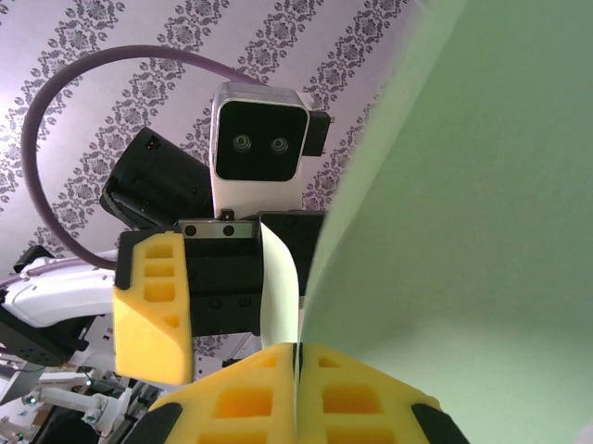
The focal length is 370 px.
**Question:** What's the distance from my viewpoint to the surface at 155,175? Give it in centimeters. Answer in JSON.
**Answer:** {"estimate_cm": 24.0}

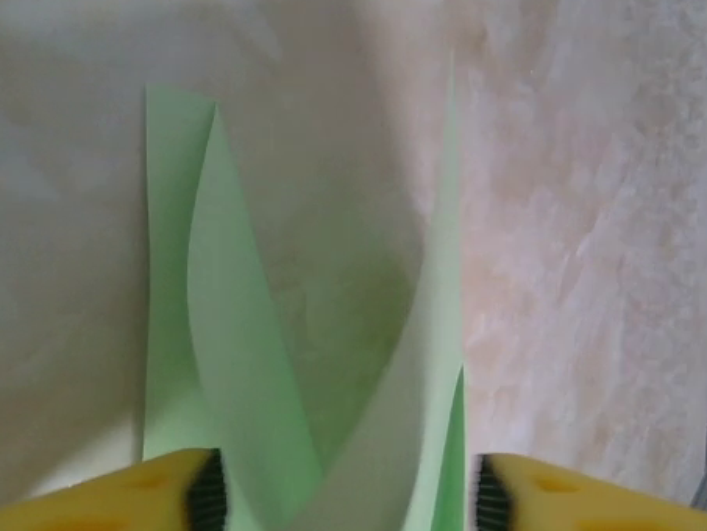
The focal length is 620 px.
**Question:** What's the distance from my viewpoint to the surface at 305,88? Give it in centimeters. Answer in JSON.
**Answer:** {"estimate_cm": 12.9}

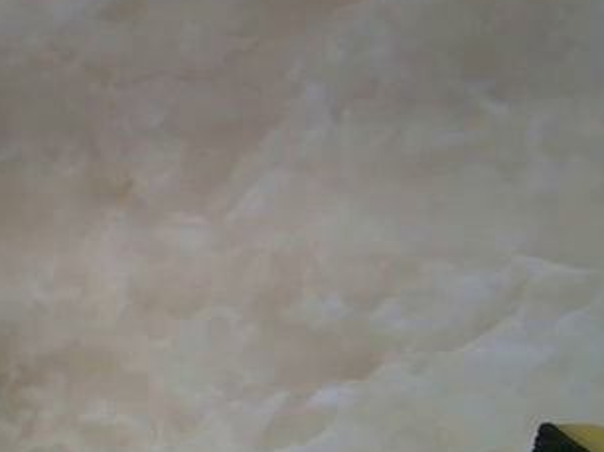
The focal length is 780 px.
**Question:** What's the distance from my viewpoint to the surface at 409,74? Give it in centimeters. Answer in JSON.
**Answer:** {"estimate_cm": 30.1}

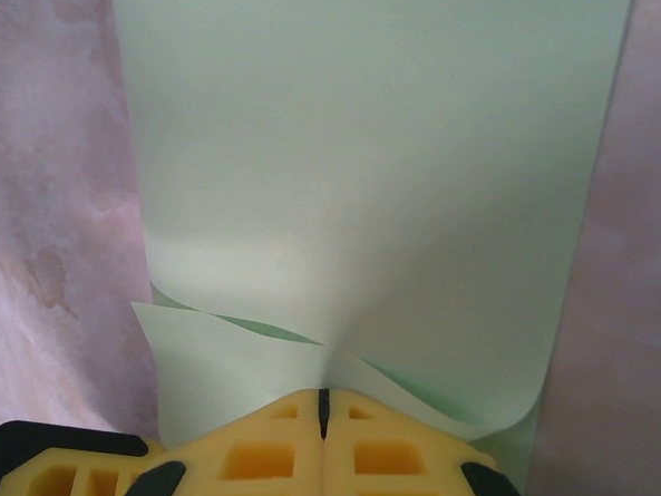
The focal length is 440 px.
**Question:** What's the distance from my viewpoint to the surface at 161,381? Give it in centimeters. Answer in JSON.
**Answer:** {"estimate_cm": 13.6}

